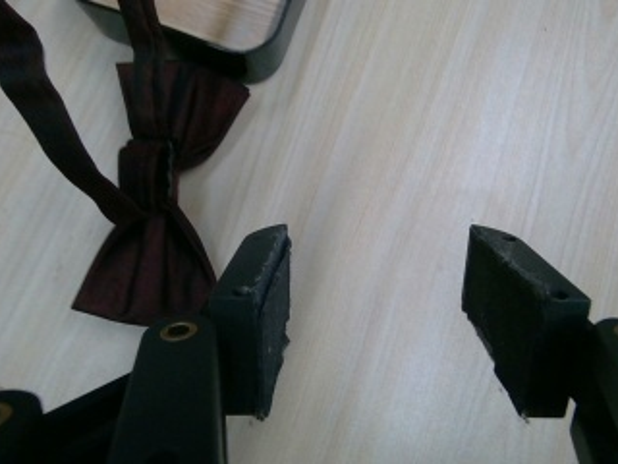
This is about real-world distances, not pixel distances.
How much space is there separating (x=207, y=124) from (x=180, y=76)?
0.02m

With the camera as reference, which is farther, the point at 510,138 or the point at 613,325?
the point at 510,138

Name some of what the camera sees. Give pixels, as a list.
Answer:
- bow tie (159, 198)

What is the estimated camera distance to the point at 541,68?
21.6cm

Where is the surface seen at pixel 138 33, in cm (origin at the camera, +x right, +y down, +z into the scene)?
(-6.3, -7.4, 16.1)

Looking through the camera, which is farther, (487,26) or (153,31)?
(487,26)

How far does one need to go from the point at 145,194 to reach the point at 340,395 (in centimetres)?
12.1

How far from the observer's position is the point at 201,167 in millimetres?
205

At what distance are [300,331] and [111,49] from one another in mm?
164

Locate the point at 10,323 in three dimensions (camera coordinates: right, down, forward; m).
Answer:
(-0.130, 0.040, 0.194)

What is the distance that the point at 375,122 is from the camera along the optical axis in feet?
0.69

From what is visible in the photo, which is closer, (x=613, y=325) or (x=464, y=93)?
(x=613, y=325)

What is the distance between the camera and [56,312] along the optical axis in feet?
0.64

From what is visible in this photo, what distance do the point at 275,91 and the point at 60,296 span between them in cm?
13.7

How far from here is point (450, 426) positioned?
0.626 ft

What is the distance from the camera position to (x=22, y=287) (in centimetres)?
19.6

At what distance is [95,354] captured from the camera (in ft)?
0.63

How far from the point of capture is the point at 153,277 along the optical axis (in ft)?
0.60
